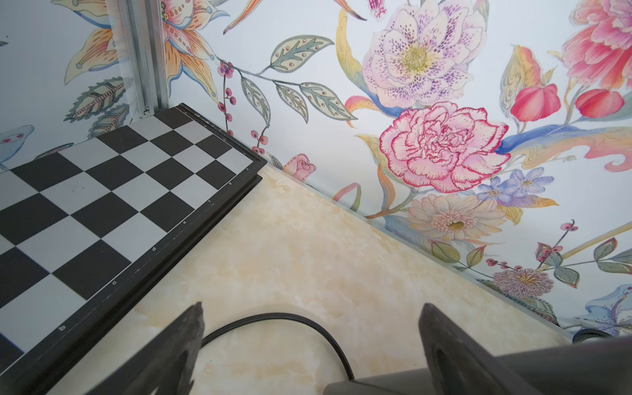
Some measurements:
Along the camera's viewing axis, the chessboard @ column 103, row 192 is 8.6 in out.
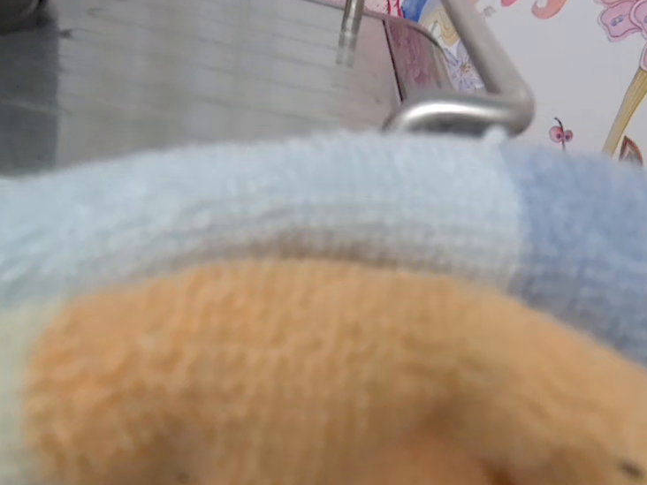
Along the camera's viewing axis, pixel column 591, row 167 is 2.5 in out.
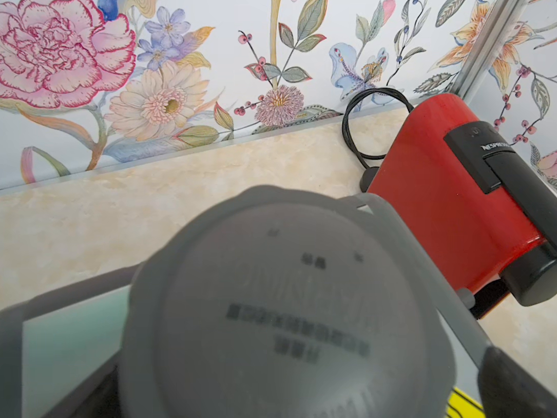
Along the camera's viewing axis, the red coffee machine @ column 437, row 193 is 13.3 in out.
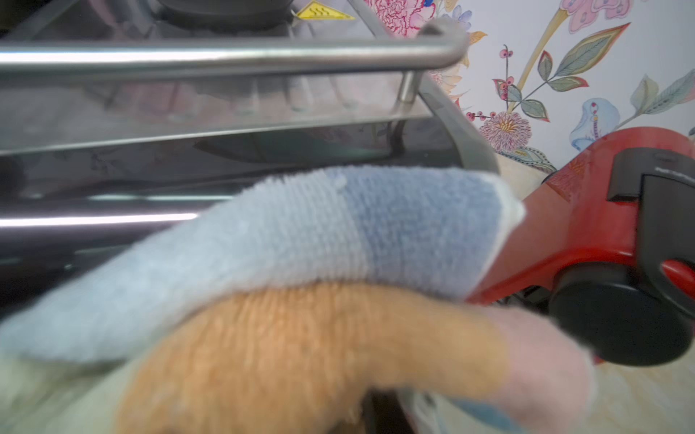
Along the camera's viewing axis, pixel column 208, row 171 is 2.8 in out.
